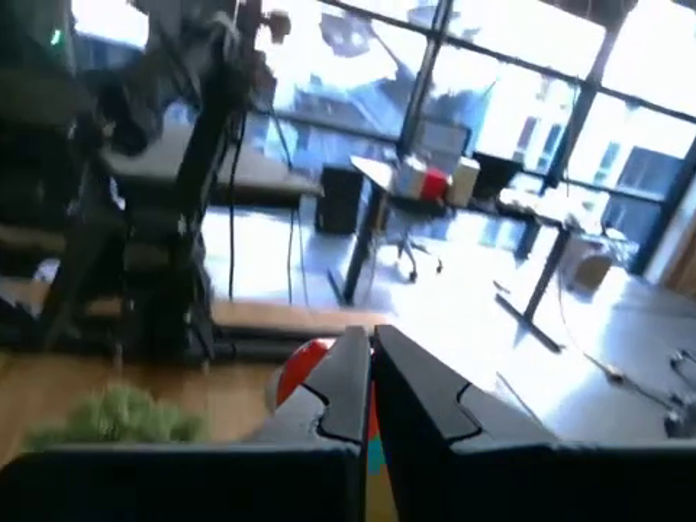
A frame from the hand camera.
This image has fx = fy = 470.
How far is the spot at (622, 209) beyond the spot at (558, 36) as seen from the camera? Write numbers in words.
ninety-two centimetres
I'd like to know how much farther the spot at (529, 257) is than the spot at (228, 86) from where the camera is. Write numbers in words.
four hundred four centimetres
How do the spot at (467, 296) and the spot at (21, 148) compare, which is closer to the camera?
the spot at (21, 148)
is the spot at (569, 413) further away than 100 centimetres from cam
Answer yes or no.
yes
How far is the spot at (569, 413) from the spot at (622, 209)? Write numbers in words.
three hundred eight centimetres
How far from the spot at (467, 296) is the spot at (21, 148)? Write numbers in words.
three hundred forty-six centimetres
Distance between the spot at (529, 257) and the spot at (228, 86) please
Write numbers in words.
four hundred forty-six centimetres
